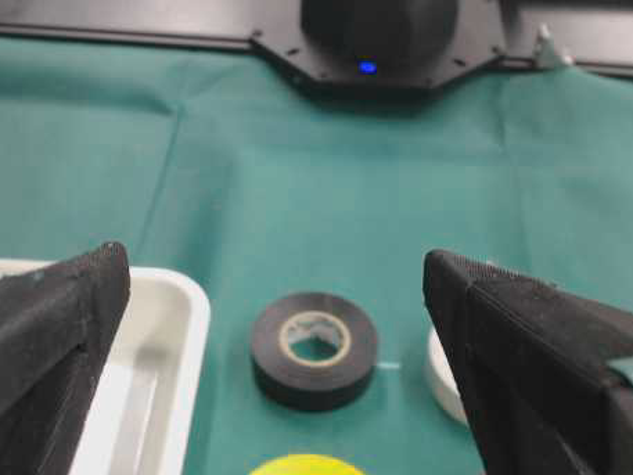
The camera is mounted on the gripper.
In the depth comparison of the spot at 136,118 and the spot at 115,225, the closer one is the spot at 115,225.
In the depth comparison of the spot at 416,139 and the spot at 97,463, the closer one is the spot at 97,463.
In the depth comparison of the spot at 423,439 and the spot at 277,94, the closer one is the spot at 423,439.
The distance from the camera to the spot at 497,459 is 13.8 centimeters.
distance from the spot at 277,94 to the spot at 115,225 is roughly 17.5 centimeters
